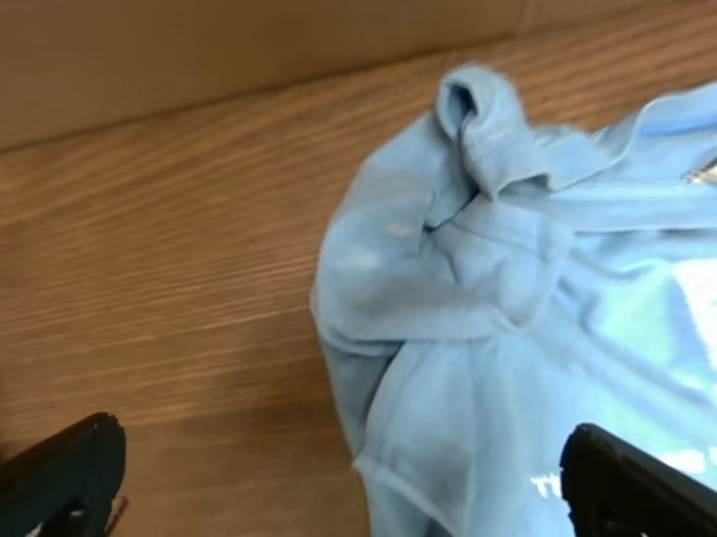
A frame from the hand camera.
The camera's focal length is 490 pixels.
true distance the spot at (516, 44) to the spot at (460, 449): 0.20 m
the spot at (516, 44) z-depth: 0.25 m
the spot at (48, 385) distance from lens: 0.25 m
sensor-to-spot at (460, 449) distance: 0.22 m
